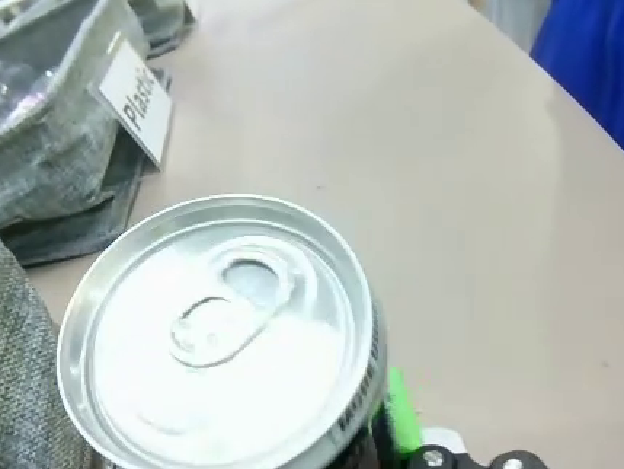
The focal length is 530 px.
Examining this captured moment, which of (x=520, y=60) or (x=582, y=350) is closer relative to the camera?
(x=582, y=350)

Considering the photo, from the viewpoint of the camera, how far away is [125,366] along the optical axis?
98mm

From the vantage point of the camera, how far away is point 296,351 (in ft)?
0.311

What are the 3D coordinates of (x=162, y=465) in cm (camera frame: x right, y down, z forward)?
(-2.6, 4.1, 8.5)

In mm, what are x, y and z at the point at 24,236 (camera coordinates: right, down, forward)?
(-198, 0, 328)

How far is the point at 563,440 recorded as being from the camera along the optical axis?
0.585 feet

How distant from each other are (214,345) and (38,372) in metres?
0.122

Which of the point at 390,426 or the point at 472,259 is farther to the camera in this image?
the point at 472,259

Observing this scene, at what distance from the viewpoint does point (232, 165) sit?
1.212ft

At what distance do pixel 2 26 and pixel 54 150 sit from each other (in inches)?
85.53

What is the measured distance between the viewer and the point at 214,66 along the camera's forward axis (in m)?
0.526

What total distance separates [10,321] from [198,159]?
0.758ft

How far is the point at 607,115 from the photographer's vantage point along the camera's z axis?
38.9 cm

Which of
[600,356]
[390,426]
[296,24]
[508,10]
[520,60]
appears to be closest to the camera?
[390,426]

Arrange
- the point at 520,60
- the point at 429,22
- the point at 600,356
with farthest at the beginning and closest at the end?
the point at 429,22, the point at 520,60, the point at 600,356

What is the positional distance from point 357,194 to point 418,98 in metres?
0.126

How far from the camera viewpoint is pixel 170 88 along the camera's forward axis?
1.646 feet

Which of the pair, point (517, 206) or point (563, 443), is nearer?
point (563, 443)

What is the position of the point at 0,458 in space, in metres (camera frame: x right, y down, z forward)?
(-0.102, 0.073, 0.141)

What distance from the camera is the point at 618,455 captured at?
16.8 cm

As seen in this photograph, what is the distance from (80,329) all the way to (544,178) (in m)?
0.277

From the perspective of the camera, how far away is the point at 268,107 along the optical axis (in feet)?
1.402
